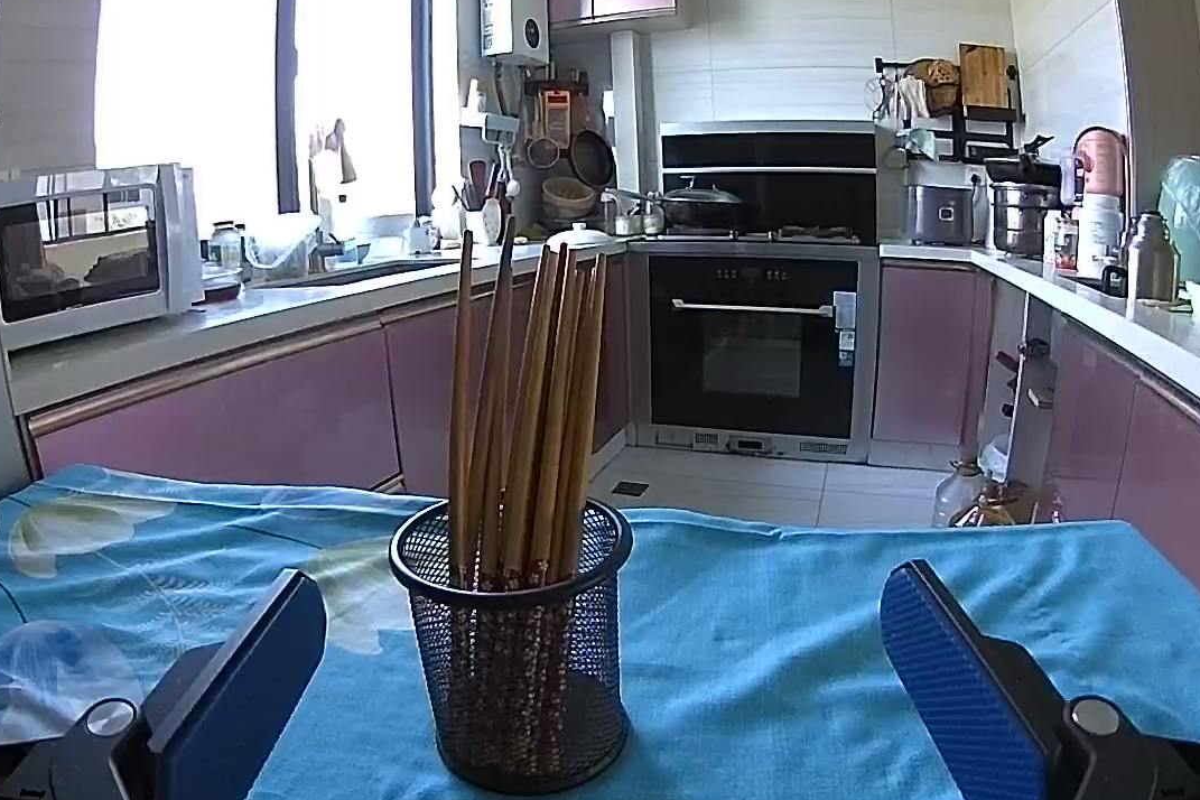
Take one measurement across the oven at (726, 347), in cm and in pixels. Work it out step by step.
True size ≈ 82.8 cm
Edge pixels: (646, 344), (874, 353)
Apparent size = √((874 − 646)² + (353 − 344)²) = 228 px
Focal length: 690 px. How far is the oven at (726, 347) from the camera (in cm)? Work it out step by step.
Depth = focal length × true size / apparent size = 690 × 82.8 / 228 = 250.6 cm
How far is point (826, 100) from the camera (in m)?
2.571
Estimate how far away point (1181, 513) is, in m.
0.542
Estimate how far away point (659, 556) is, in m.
0.408
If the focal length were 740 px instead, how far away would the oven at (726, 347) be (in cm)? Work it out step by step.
Depth = focal length × true size / apparent size = 740 × 82.8 / 228 = 268.7 cm
